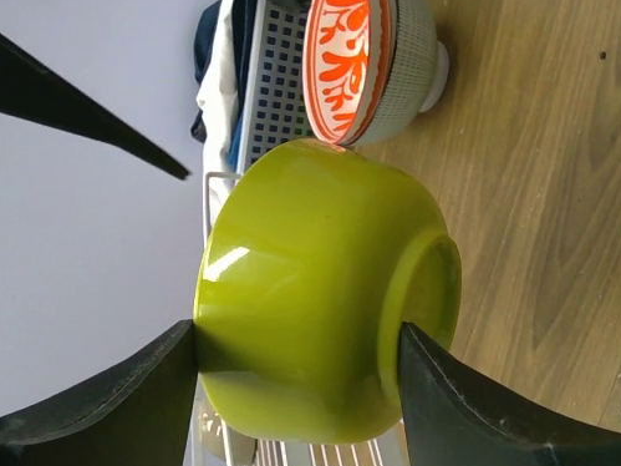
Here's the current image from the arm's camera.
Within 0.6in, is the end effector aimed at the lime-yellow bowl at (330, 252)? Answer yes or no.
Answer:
No.
